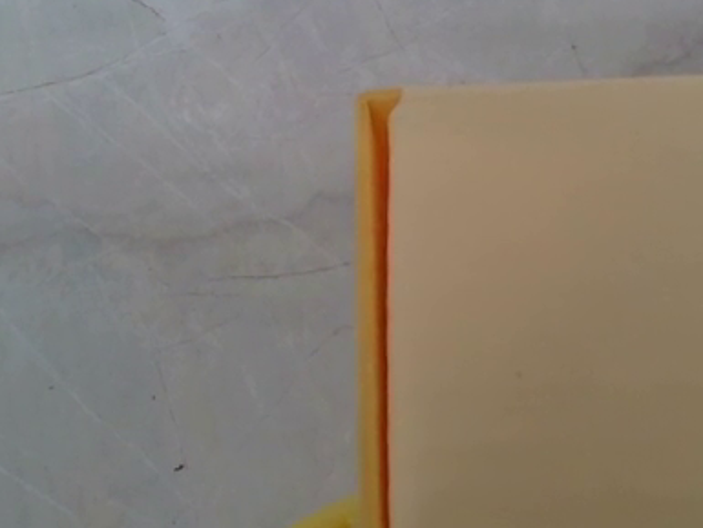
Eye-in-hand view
(1) Point 532,404 is it farther from camera than point 455,28? Write 1 for yes and 0 for no.
Solution: 0
(2) Could you work out the distance between point 461,31 and point 477,523? Use mm. No need to be exact. Just the number.
Solution: 151
(3) the depth at point 477,523? Use mm. No need to be exact. Just the number.
Solution: 51
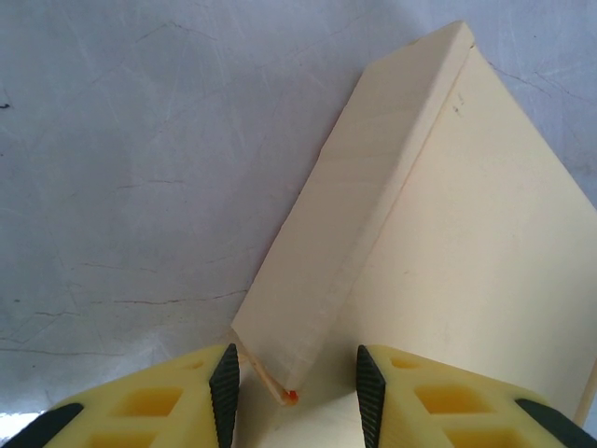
(4) Point 68,147 is it farther from camera than point 320,116? Write 1 for yes and 0 for no.
Solution: 0
(5) Could you work out the distance between point 370,17 and point 284,23? Use mm. No need to be exact. Just the number.
Solution: 36
(6) the depth at point 370,17? Use mm. No need to be exact. Just the number.
Solution: 129
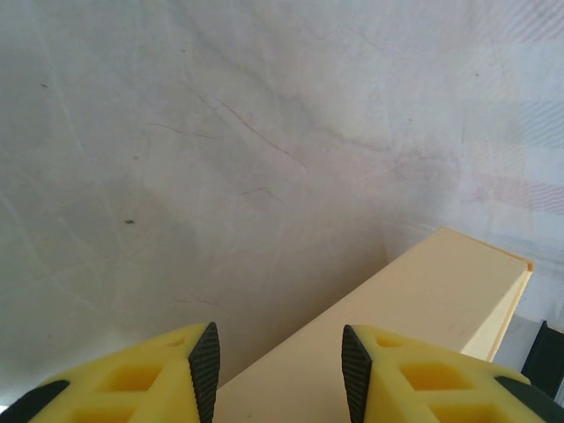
(7) Point 320,203 is it farther from camera than point 205,286? Write 1 for yes and 0 for no.
Solution: 1
(8) Could you work out the distance between point 310,169 and point 390,152? Use mm. No need to be exact. Just the number.
Solution: 51
(9) the depth at point 368,406? Use mm. No need to be exact. Just the number.
Solution: 70
